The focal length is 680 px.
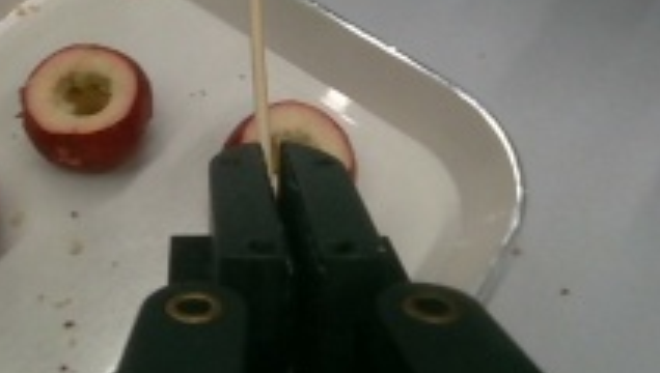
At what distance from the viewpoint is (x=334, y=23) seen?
0.576ft

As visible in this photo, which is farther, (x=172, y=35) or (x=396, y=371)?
(x=172, y=35)

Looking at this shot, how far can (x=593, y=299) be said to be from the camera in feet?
0.57

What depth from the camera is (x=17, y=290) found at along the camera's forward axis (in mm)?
141

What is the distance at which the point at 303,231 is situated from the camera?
0.267ft

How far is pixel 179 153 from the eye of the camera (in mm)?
166

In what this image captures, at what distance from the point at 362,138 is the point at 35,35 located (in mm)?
94

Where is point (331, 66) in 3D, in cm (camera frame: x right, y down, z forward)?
(0.0, -3.2, 18.2)

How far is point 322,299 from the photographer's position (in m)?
0.07

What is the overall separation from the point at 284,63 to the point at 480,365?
135 mm

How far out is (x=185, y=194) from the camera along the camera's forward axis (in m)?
0.16

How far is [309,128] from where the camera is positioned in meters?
0.15

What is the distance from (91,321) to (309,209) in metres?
0.08

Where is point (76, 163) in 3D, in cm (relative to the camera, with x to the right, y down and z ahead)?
(-5.9, -0.5, 14.9)

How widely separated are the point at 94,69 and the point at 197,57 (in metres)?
0.04

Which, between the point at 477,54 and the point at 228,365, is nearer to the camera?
the point at 228,365

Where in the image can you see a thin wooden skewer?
[256, 7]
